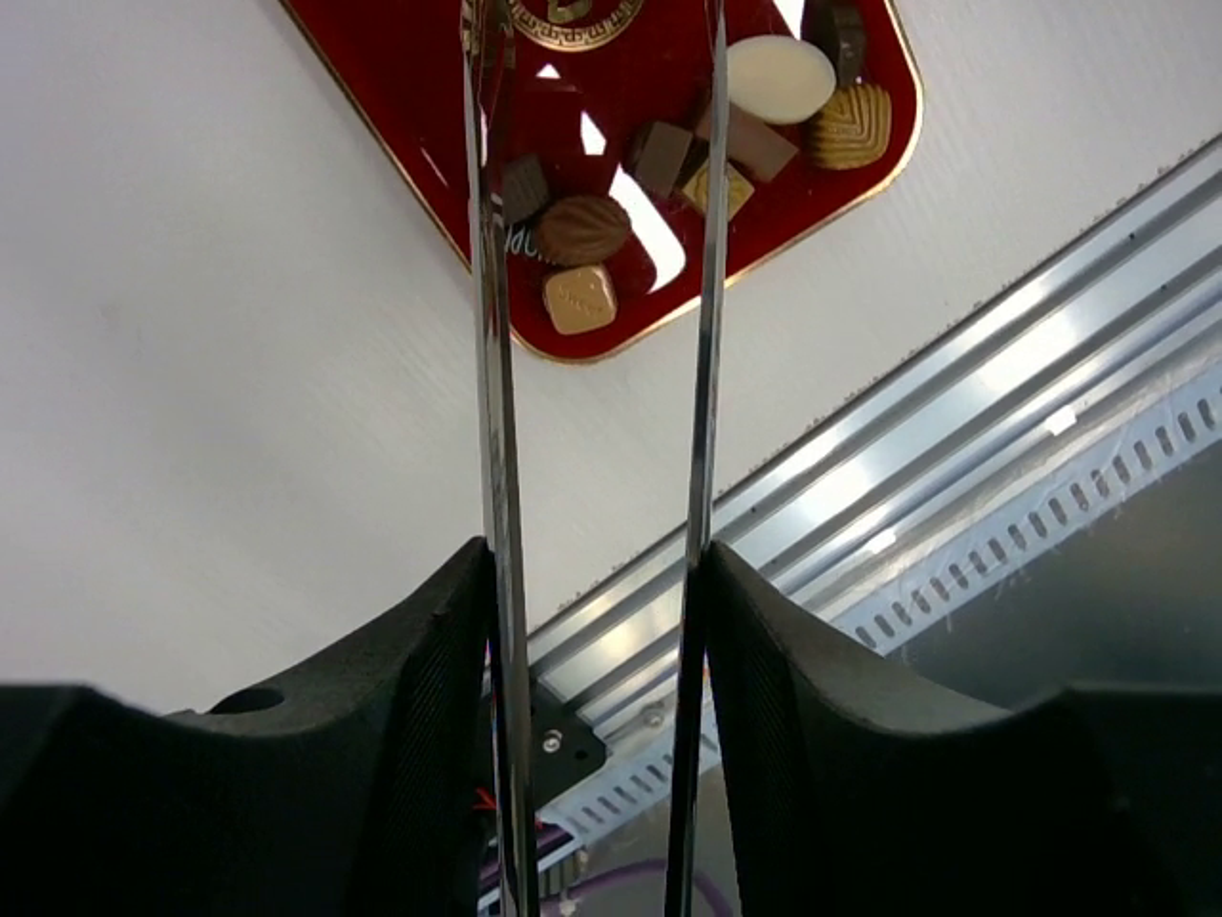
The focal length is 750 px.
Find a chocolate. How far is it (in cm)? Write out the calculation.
Position in the image: (579, 297)
Edges: (546, 308), (613, 292)
Span in pixels = √((613 − 546)² + (308 − 292)²) = 69 px
Real span ≈ 2.6 cm
Depth = focal length × real span ÷ span in pixels = 750 × 2.6 ÷ 69 = 28.3 cm
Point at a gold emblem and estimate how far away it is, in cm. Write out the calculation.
Position in the image: (562, 33)
Edges: (516, 25), (627, 25)
Span in pixels = 627 − 516 = 111 px
Real span ≈ 3.7 cm
Depth = focal length × real span ÷ span in pixels = 750 × 3.7 ÷ 111 = 25.0 cm
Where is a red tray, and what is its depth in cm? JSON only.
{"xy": [392, 52], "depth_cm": 25.0}
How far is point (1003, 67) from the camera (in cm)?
27.2
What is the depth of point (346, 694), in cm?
7.1
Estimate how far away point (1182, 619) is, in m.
0.394
